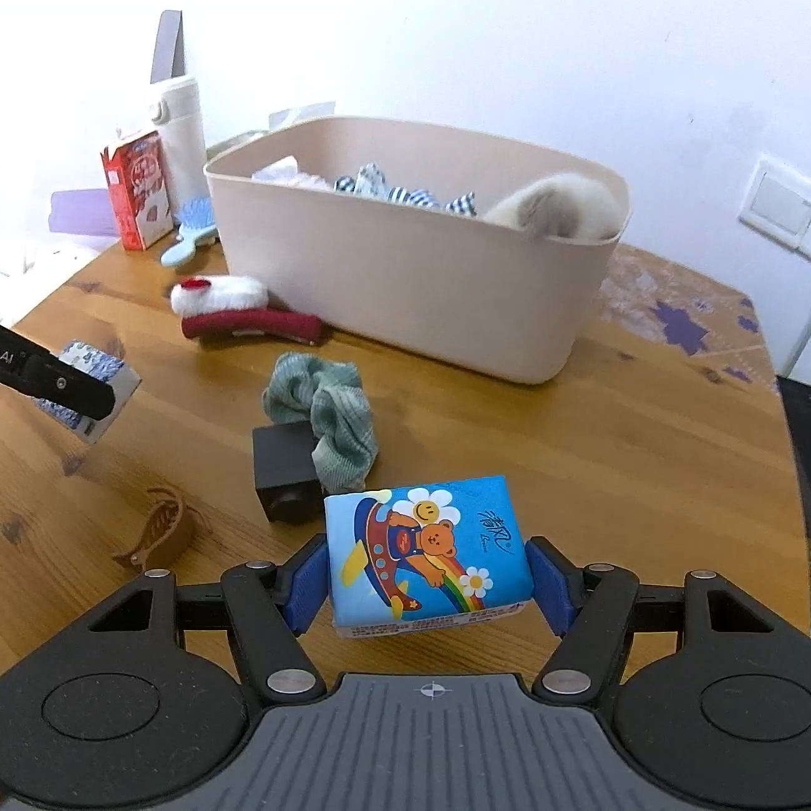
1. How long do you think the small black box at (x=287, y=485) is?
51 millimetres
